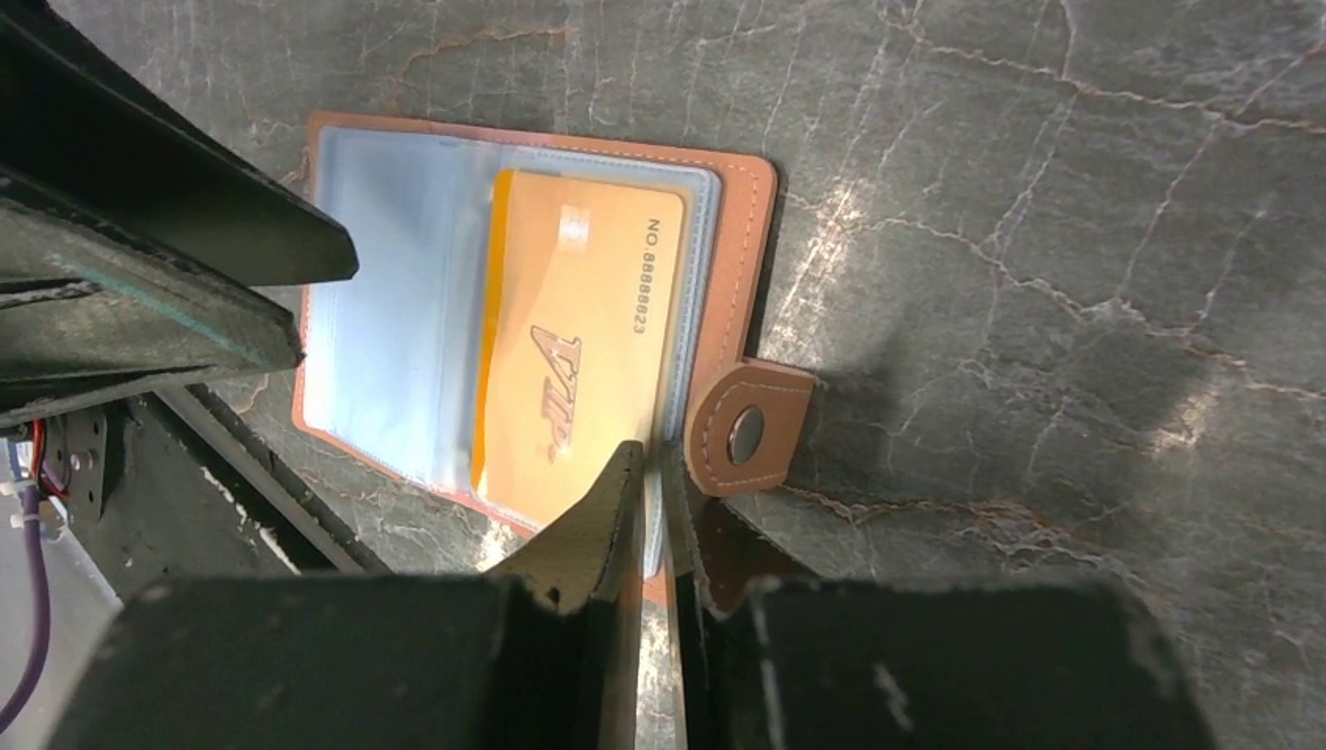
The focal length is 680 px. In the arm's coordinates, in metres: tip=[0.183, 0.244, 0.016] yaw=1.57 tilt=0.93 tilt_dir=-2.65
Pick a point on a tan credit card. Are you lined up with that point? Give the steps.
Tan credit card: pixel (587, 235)
Where the gripper would land if lowered straight down: (675, 448)
Gap right in the picture ≈ -0.019 m
Gap up in the picture ≈ 0.049 m
Picture right, in the arm's axes = (cos(yaw), sin(yaw)) = (cos(1.57), sin(1.57)) = (0.001, 1.000)
Picture up, in the arm's axes = (-sin(yaw), cos(yaw)) = (-1.000, 0.001)
Move = gap right * picture right + gap up * picture up = -0.019 * (0.001, 1.000) + 0.049 * (-1.000, 0.001) = (-0.049, -0.019) m
Goal = tip + move = (0.183, 0.244) + (-0.049, -0.019) = (0.134, 0.225) m
Distance to move = sqrt((-0.049)^2 + (-0.019)^2) = 0.053 m
Lined up (within 0.02 m)? 0.053 >= 0.02, so no
